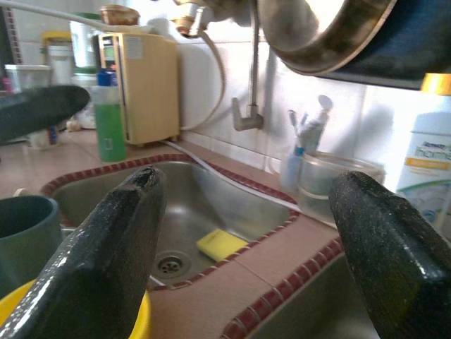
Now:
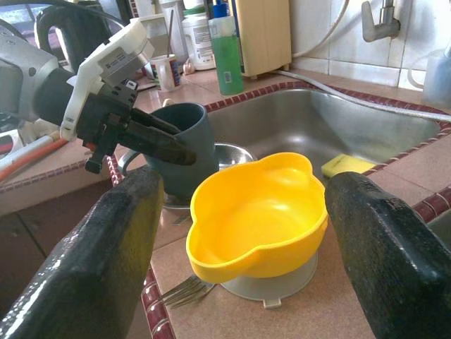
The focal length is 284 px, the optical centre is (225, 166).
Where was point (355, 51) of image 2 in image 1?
[231, 134]
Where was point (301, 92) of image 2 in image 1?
[183, 164]
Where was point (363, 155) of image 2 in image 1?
[237, 231]
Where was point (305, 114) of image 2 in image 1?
[187, 187]
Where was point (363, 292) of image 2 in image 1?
on the gripper
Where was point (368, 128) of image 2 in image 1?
[238, 207]
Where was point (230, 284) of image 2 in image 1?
out of view
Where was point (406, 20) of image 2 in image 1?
[267, 117]
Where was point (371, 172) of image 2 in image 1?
[223, 263]
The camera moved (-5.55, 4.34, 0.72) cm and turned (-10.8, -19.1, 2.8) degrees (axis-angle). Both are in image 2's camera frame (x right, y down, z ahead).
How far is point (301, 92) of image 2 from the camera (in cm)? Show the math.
Same point in image 1: (183, 164)
Lens distortion: small
Without the rotation = (183, 164) rotated by (10.8, 19.1, -2.8) degrees = (278, 109)
Shift in x = 278 - 301 = -23 px
Pixels from centre = 278 - 225 = 53 px
Depth = (focal length * move right - pixels from centre * move ahead) / shift = (284 * (-5.55) - 53 * 0.72) / (-23) = (-1576.2 - 38.16) / (-23) = -1614.36 / (-23) = 70.2 cm
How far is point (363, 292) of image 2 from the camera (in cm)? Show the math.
Same point in image 1: it moves with the camera, so can't triangulate
Estimated depth ≈ 7.5 cm
